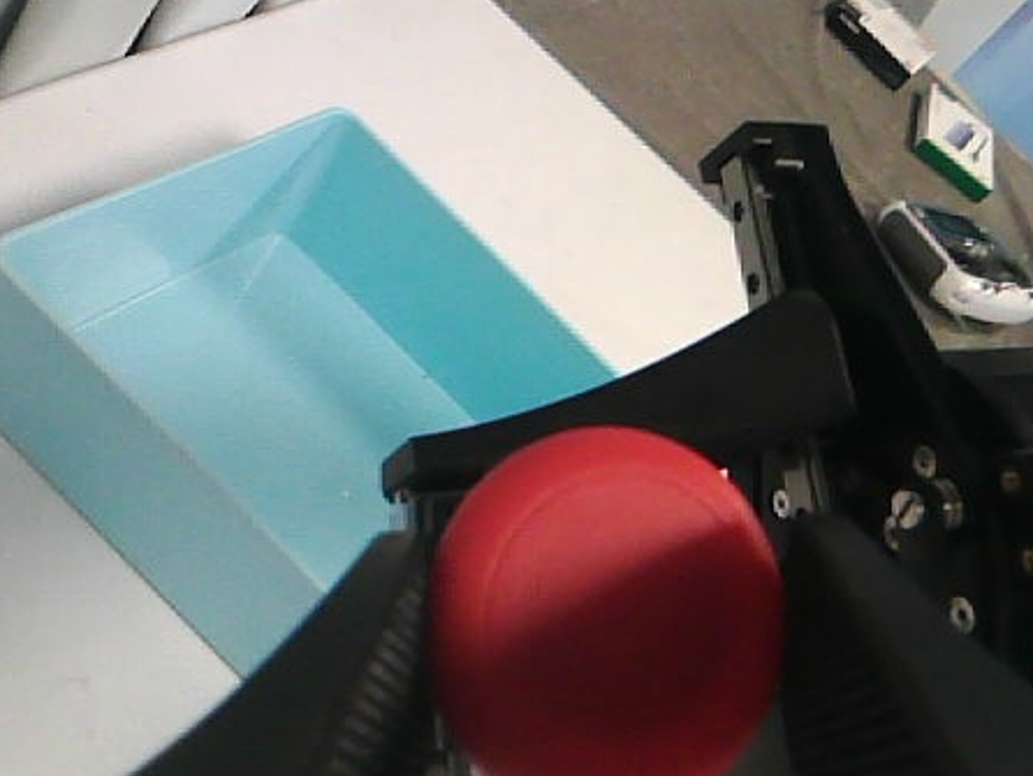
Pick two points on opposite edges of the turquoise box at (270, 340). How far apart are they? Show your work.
True size ≈ 24.7 cm
Endpoints: (88, 520), (425, 189)
Size in the image = √((425 - 88)² + (520 - 189)²) = 472 px
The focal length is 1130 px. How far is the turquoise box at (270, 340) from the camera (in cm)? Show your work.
Depth = focal length · true size / size in the image = 1130 · 24.7 / 472 = 59.1 cm
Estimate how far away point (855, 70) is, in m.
1.50
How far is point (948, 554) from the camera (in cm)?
19.3
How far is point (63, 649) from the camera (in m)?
0.49
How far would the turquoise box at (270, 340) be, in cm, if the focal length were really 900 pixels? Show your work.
Depth = focal length · true size / size in the image = 900 · 24.7 / 472 = 47.1 cm
